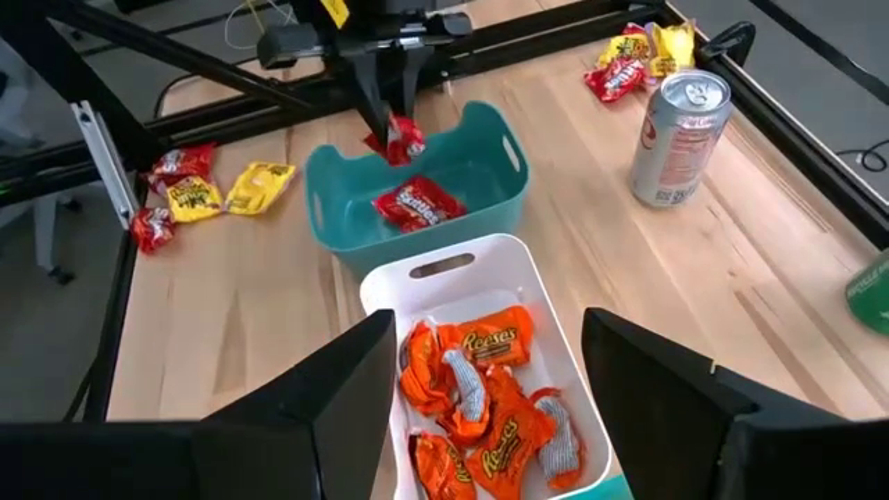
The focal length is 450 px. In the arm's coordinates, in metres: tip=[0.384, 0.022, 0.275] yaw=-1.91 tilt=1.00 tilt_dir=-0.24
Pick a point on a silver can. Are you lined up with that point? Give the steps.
Silver can: pixel (689, 104)
Going straight down, the gripper lands at: (526, 497)
Gap right in the image ≈ 0.162 m
Gap up in the image ≈ 0.266 m
Image right, in the arm's axes = (cos(yaw), sin(yaw)) = (cos(-1.91), sin(-1.91)) = (-0.333, -0.943)
Image up, in the arm's axes = (-sin(yaw), cos(yaw)) = (0.943, -0.333)
Move = gap right * image right + gap up * image up = 0.162 * (-0.333, -0.943) + 0.266 * (0.943, -0.333) = (0.197, -0.241) m
Goal = tip + move = (0.384, 0.022) + (0.197, -0.241) = (0.581, -0.219) m
Distance to move = sqrt(0.197^2 + (-0.241)^2) = 0.311 m
Lined up (within 0.02 m)? 0.311 >= 0.02, so no
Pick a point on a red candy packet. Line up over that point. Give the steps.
Red candy packet: pixel (418, 206)
Going straight down, the gripper lands at: (526, 497)
Gap right in the image ≈ -0.089 m
Gap up in the image ≈ 0.275 m
Image right, in the arm's axes = (cos(yaw), sin(yaw)) = (cos(-1.91), sin(-1.91)) = (-0.333, -0.943)
Image up, in the arm's axes = (-sin(yaw), cos(yaw)) = (0.943, -0.333)
Move = gap right * image right + gap up * image up = -0.089 * (-0.333, -0.943) + 0.275 * (0.943, -0.333) = (0.289, -0.008) m
Goal = tip + move = (0.384, 0.022) + (0.289, -0.008) = (0.673, 0.014) m
Distance to move = sqrt(0.289^2 + (-0.008)^2) = 0.289 m
Lined up before the move (within 0.02 m)? 0.289 >= 0.02, so no
